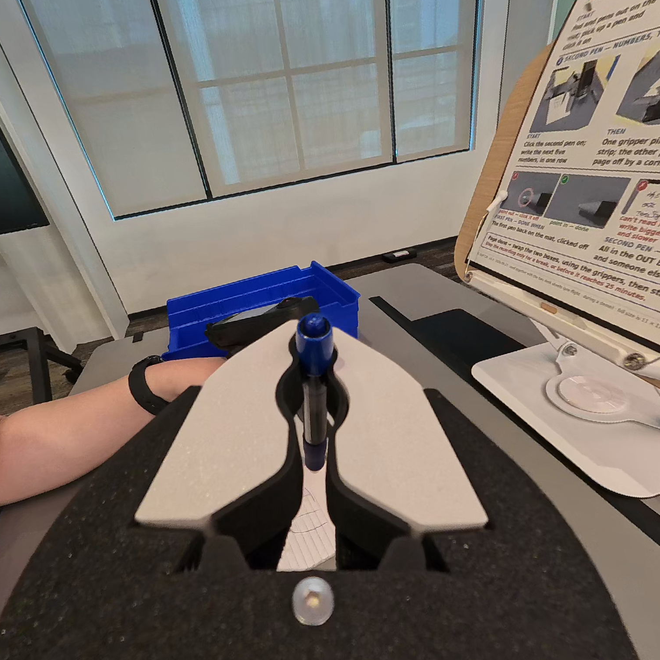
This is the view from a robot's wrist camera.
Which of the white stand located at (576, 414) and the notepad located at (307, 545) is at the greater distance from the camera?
white stand
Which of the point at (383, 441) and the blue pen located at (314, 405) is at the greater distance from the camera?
blue pen located at (314, 405)
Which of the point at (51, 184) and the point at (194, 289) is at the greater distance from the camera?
point at (194, 289)
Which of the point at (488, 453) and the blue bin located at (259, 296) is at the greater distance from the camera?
blue bin located at (259, 296)
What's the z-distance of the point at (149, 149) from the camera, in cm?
250.0
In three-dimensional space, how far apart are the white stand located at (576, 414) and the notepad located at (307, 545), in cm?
31.0
